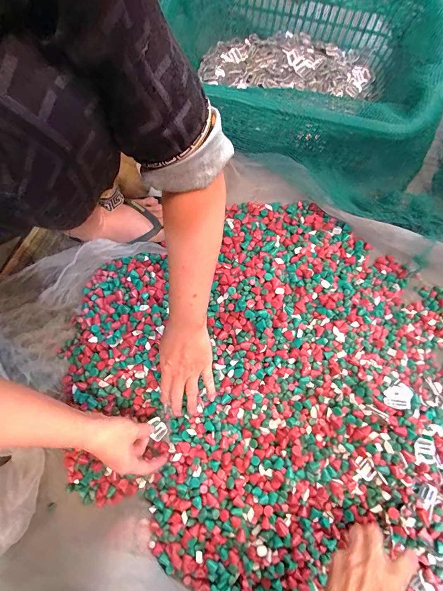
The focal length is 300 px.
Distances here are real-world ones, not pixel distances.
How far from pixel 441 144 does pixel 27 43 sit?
0.752 m

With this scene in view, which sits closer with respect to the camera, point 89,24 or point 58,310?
point 89,24

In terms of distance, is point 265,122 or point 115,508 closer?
point 115,508

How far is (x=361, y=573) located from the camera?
12.93 inches

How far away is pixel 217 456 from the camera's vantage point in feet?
1.478

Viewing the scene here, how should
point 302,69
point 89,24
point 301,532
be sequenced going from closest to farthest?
point 89,24, point 301,532, point 302,69

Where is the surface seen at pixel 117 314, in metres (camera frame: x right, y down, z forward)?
(-0.182, 0.034, 0.516)

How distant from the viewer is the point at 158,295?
50.8 cm

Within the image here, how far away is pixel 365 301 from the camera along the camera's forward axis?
520 mm

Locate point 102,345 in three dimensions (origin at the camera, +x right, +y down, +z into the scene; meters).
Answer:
(-0.202, 0.085, 0.503)

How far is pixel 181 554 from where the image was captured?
434 mm

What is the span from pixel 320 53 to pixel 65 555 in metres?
0.985

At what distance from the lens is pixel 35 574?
1.334 feet

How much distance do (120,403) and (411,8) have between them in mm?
883

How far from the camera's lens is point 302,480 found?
0.444 m

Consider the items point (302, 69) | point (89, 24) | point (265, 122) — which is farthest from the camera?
point (302, 69)

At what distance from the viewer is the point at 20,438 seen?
1.029 feet

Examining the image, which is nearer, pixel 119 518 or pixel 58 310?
pixel 119 518

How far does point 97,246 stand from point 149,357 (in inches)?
8.00

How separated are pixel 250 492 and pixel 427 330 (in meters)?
0.408

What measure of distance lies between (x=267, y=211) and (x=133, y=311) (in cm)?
31.0

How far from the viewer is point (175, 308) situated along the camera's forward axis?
1.296ft

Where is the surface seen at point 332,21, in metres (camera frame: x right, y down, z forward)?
(0.224, -0.551, 0.594)
